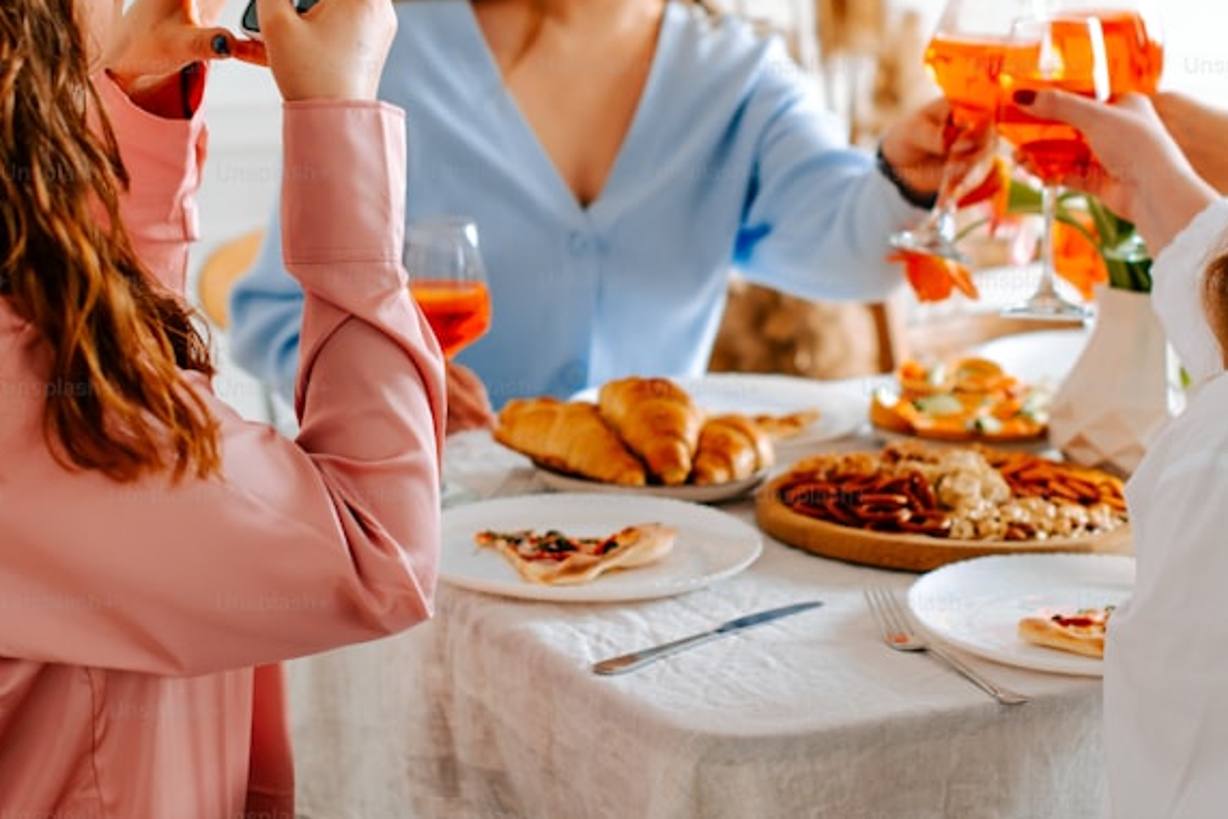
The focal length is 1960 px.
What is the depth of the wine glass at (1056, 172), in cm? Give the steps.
Opposite edges: (1062, 16), (1035, 318)
Real size ≈ 26.8 cm
Size in pixels = √((1062 − 1035)² + (318 − 16)²) = 303 px
Depth = focal length × real size / size in pixels = 1960 × 26.8 / 303 = 173.4 cm
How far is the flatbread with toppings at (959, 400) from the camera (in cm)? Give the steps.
Opposite edges: (870, 401), (1046, 401)
Real size ≈ 17.8 cm
Size in pixels = 1046 − 870 = 176 px
Depth = focal length × real size / size in pixels = 1960 × 17.8 / 176 = 198.2 cm
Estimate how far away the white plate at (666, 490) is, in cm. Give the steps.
Opposite edges: (536, 477), (767, 480)
Real size ≈ 20.8 cm
Size in pixels = √((767 − 536)² + (480 − 477)²) = 231 px
Depth = focal length × real size / size in pixels = 1960 × 20.8 / 231 = 176.5 cm
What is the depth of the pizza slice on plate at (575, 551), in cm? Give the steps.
Opposite edges: (475, 544), (675, 536)
Real size ≈ 15.9 cm
Size in pixels = √((675 − 475)² + (544 − 536)²) = 200 px
Depth = focal length × real size / size in pixels = 1960 × 15.9 / 200 = 155.8 cm
